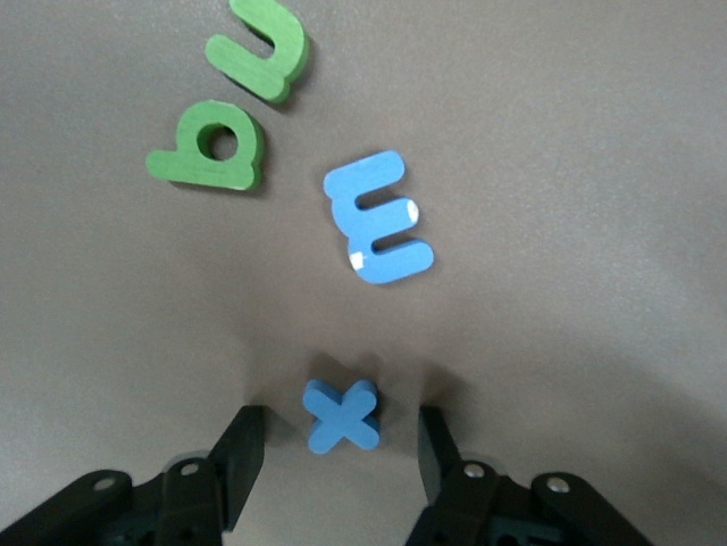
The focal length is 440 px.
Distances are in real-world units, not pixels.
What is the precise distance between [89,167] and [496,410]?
15.3 centimetres

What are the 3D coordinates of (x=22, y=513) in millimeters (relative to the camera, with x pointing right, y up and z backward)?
(-132, -90, -168)

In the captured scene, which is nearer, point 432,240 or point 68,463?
point 432,240

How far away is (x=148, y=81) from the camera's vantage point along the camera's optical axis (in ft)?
0.423

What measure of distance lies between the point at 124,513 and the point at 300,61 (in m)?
0.123

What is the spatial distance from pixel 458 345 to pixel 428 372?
1.3cm

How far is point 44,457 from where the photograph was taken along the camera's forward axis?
0.161 m

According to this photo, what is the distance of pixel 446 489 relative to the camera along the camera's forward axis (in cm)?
10.5

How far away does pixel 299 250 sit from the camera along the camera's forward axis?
139 millimetres

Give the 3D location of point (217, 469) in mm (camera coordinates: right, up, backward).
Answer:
(-41, -52, -119)

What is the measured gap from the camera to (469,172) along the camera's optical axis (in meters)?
0.131

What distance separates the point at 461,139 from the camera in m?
0.128

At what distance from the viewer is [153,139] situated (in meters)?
0.133

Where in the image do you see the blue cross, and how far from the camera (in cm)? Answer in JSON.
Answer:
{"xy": [342, 415], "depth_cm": 14.3}

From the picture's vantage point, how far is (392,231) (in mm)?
128

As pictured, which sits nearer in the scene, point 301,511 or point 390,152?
point 390,152

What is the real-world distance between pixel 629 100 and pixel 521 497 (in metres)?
0.112
